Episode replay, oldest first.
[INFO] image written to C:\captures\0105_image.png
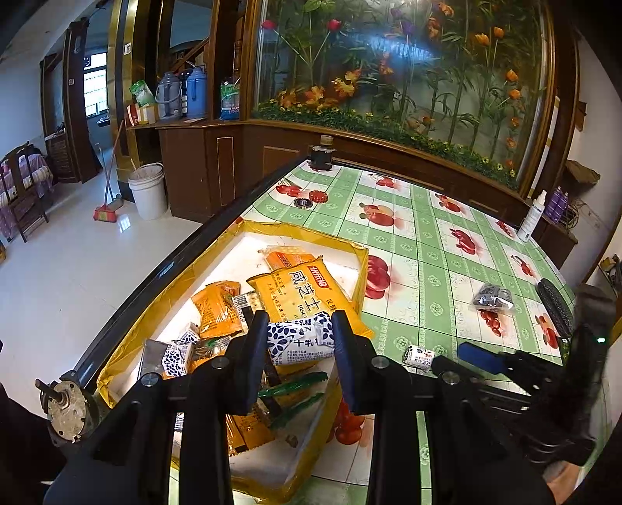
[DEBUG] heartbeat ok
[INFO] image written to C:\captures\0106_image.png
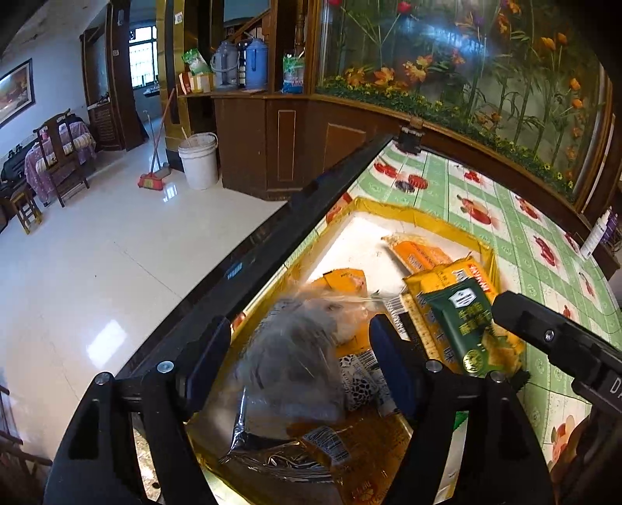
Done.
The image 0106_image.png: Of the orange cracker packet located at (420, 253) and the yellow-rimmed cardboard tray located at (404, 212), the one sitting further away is the yellow-rimmed cardboard tray.
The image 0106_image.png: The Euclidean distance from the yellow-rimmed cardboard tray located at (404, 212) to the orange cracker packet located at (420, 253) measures 7.0 cm.
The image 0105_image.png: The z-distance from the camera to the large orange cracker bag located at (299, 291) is 20.3 cm.
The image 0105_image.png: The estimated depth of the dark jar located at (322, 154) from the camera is 58.9 cm.
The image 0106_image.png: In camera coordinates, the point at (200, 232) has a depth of 136.9 cm.
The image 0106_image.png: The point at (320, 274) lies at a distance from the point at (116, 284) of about 135.0 cm.
